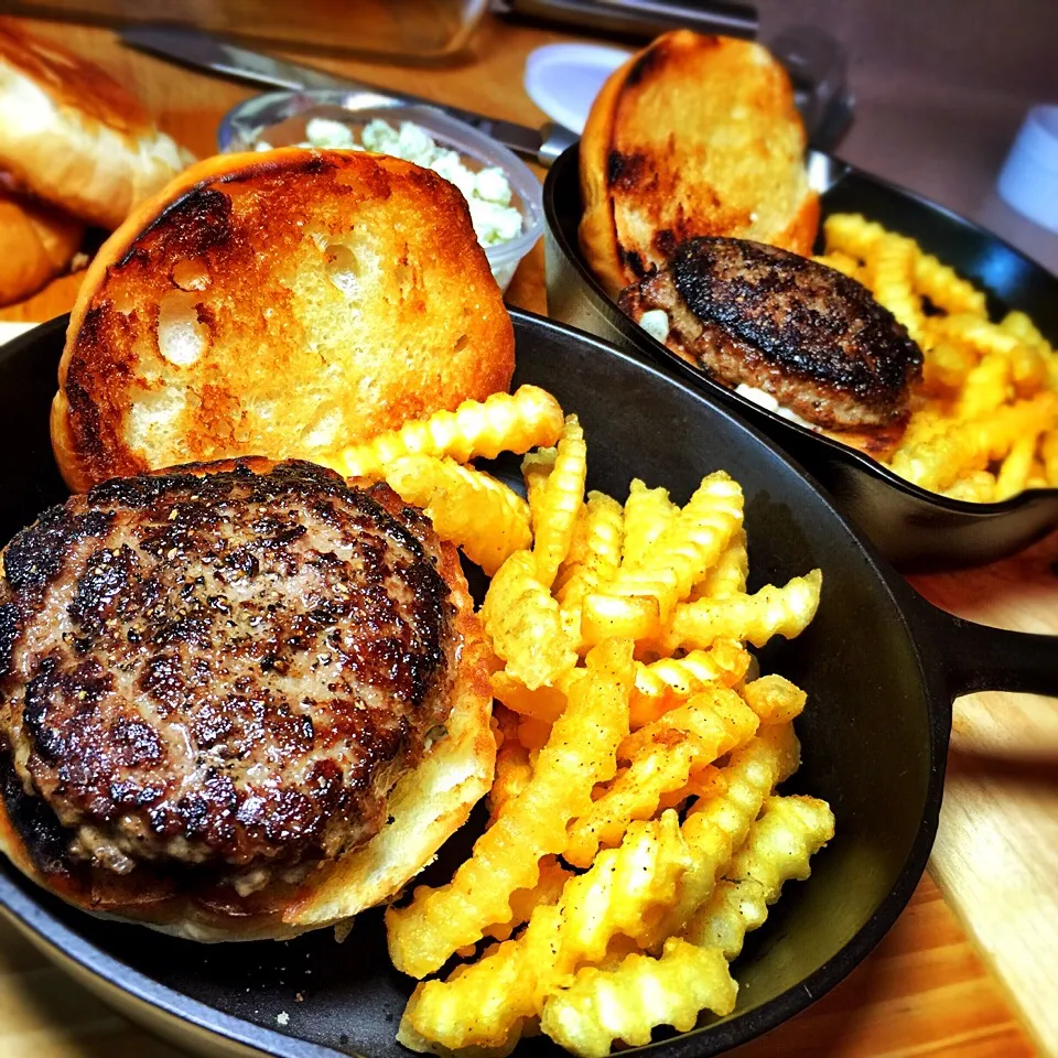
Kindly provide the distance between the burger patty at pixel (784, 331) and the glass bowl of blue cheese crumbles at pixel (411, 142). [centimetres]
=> 16.2 centimetres
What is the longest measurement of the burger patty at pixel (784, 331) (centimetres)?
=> 8.1 centimetres
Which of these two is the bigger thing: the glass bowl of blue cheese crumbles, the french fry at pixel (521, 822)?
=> the glass bowl of blue cheese crumbles
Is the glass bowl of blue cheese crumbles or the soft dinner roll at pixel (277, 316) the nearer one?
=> the soft dinner roll
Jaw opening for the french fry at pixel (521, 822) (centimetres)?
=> 1.5 centimetres
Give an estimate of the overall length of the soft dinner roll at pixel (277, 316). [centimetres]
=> 10.9 centimetres
